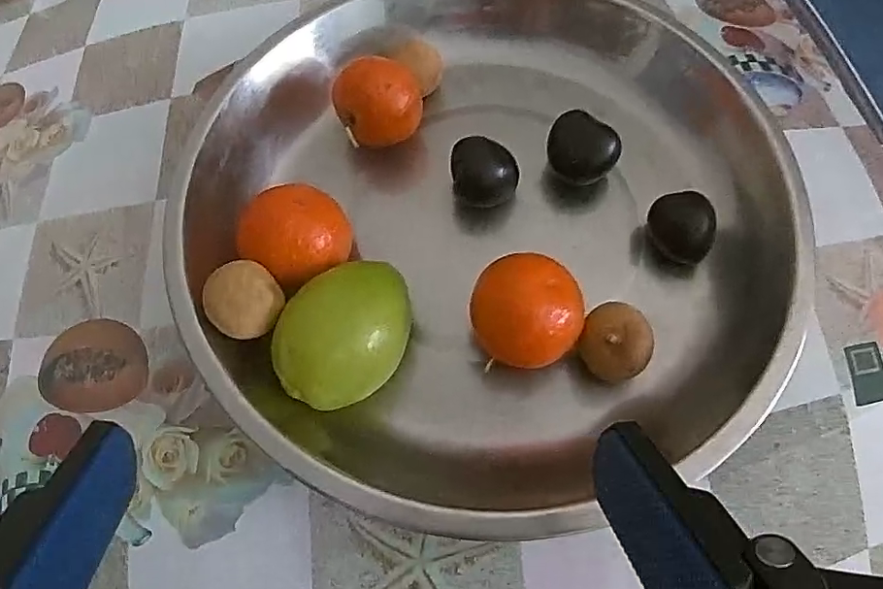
- In actual dimensions, is the green fruit at <343, 330> or the tan round fruit at <242, 299> shorter in length?
- The tan round fruit
- Does the tan round fruit at <242, 299> have to shift right or left so it's in the horizontal middle of the photo?
- Right
